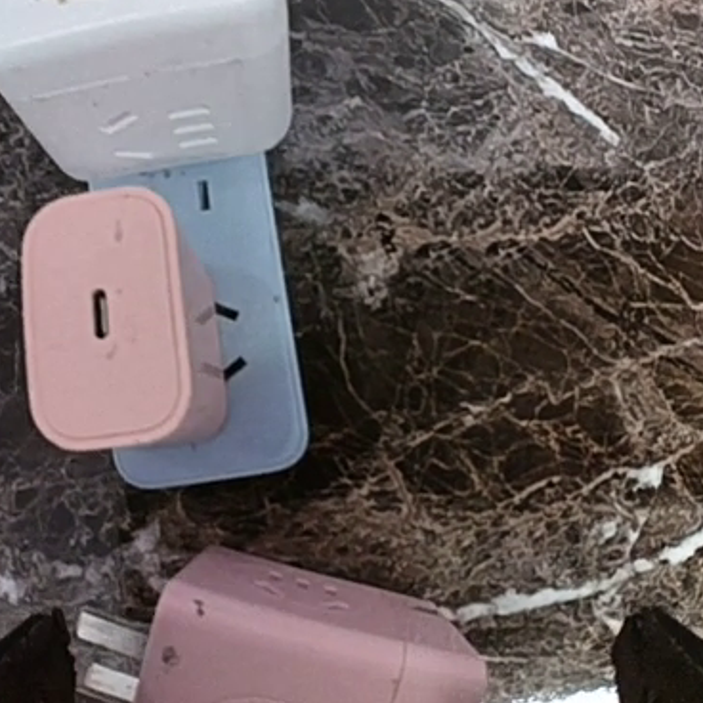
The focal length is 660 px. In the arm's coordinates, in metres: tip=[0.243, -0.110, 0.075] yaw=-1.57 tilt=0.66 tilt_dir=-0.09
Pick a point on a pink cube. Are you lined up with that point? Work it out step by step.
Pink cube: pixel (318, 663)
Where the gripper would land if it went straight down: (350, 647)
Gap right in the image: about -0.005 m
Gap up in the image: about -0.003 m
Image right, in the arm's axes = (cos(yaw), sin(yaw)) = (cos(-1.57), sin(-1.57)) = (0.001, -1.000)
Image up, in the arm's axes = (-sin(yaw), cos(yaw)) = (1.000, 0.001)
Move = gap right * image right + gap up * image up = -0.005 * (0.001, -1.000) + (-0.003) * (1.000, 0.001) = (-0.003, 0.005) m
New position = tip + move = (0.243, -0.110) + (-0.003, 0.005) = (0.240, -0.105) m
Length of the move = sqrt((-0.003)^2 + 0.005^2) = 0.006 m
Lined up (within 0.02 m)? 0.006 < 0.02, so yes
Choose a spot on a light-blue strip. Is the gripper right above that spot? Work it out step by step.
Light-blue strip: pixel (260, 413)
Where the gripper would land if it went straight down: (350, 647)
Gap right in the image: about -0.016 m
Gap up in the image: about 0.042 m
Image right, in the arm's axes = (cos(yaw), sin(yaw)) = (cos(-1.57), sin(-1.57)) = (0.001, -1.000)
Image up, in the arm's axes = (-sin(yaw), cos(yaw)) = (1.000, 0.001)
Move = gap right * image right + gap up * image up = -0.016 * (0.001, -1.000) + 0.042 * (1.000, 0.001) = (0.042, 0.016) m
New position = tip + move = (0.243, -0.110) + (0.042, 0.016) = (0.285, -0.094) m
Length of the move = sqrt(0.042^2 + 0.016^2) = 0.045 m
Lined up (within 0.02 m)? 0.045 >= 0.02, so no
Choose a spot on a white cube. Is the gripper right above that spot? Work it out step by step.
White cube: pixel (134, 6)
Where the gripper would land if it went straight down: (350, 647)
Gap right in the image: about -0.035 m
Gap up in the image: about 0.101 m
Image right, in the arm's axes = (cos(yaw), sin(yaw)) = (cos(-1.57), sin(-1.57)) = (0.001, -1.000)
Image up, in the arm's axes = (-sin(yaw), cos(yaw)) = (1.000, 0.001)
Move = gap right * image right + gap up * image up = -0.035 * (0.001, -1.000) + 0.101 * (1.000, 0.001) = (0.101, 0.035) m
New position = tip + move = (0.243, -0.110) + (0.101, 0.035) = (0.344, -0.075) m
Length of the move = sqrt(0.101^2 + 0.035^2) = 0.107 m
Lined up (within 0.02 m)? 0.107 >= 0.02, so no
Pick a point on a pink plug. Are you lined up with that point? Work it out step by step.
Pink plug: pixel (115, 319)
Where the gripper would land if it went straight down: (350, 647)
Gap right in the image: about -0.037 m
Gap up in the image: about 0.053 m
Image right, in the arm's axes = (cos(yaw), sin(yaw)) = (cos(-1.57), sin(-1.57)) = (0.001, -1.000)
Image up, in the arm's axes = (-sin(yaw), cos(yaw)) = (1.000, 0.001)
Move = gap right * image right + gap up * image up = -0.037 * (0.001, -1.000) + 0.053 * (1.000, 0.001) = (0.053, 0.037) m
New position = tip + move = (0.243, -0.110) + (0.053, 0.037) = (0.296, -0.073) m
Length of the move = sqrt(0.053^2 + 0.037^2) = 0.065 m
Lined up (within 0.02 m)? 0.065 >= 0.02, so no
